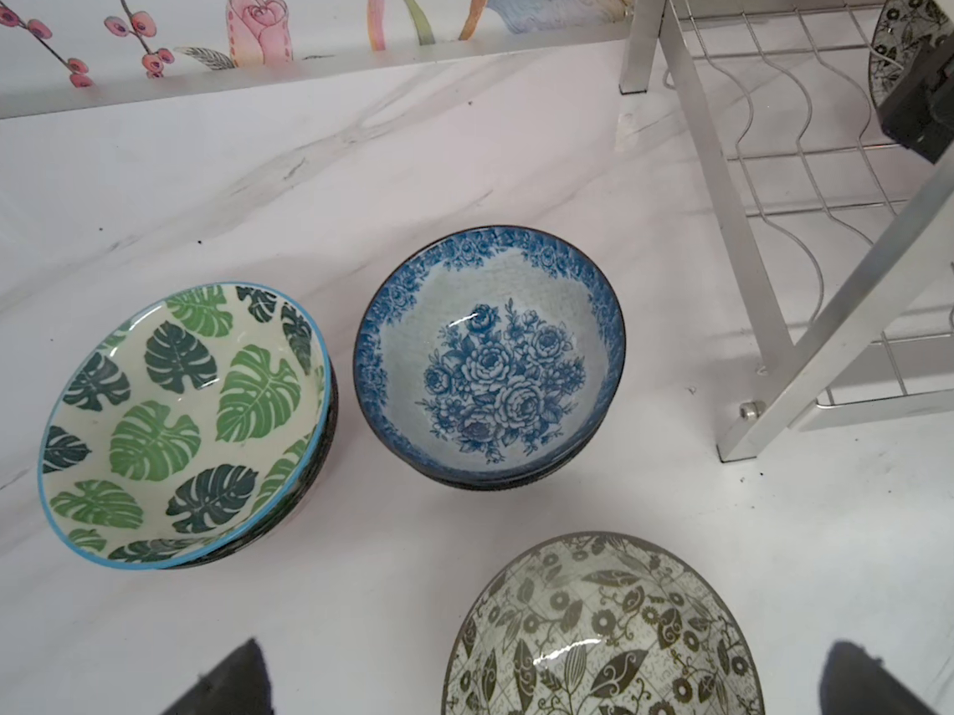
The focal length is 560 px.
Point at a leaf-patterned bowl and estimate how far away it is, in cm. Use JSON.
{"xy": [602, 690], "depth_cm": 23.4}
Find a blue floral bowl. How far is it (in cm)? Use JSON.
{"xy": [490, 344], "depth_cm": 29.0}
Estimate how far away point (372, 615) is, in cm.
26.4
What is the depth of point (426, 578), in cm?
27.2
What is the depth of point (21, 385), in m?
0.31
